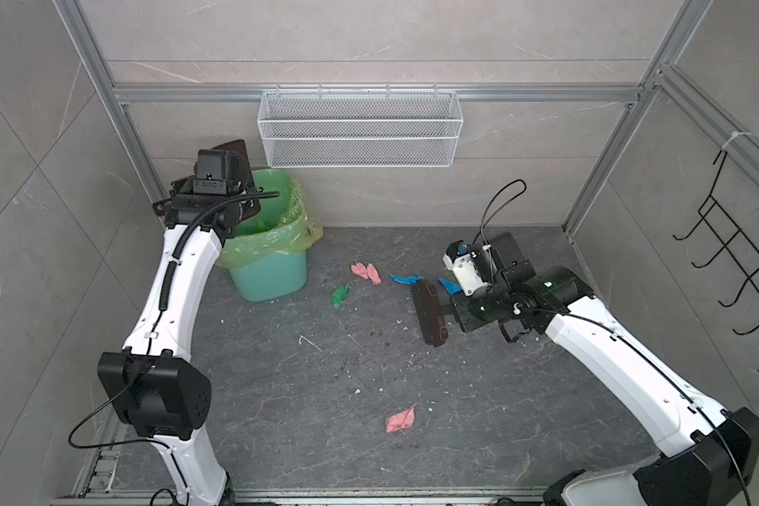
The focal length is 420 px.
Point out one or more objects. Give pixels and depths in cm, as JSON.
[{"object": "white wire mesh basket", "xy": [294, 136], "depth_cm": 95.5}, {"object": "pink paper scrap front", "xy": [404, 418], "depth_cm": 87.5}]
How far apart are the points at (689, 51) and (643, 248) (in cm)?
41.9
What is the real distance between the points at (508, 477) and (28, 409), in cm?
88.7
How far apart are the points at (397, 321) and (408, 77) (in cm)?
56.8
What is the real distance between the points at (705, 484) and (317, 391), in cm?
67.2
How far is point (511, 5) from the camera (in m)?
0.813
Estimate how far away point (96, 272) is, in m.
0.912
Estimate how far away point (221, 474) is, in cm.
65.8
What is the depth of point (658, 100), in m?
0.926
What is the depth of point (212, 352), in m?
0.979
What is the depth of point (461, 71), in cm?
91.5
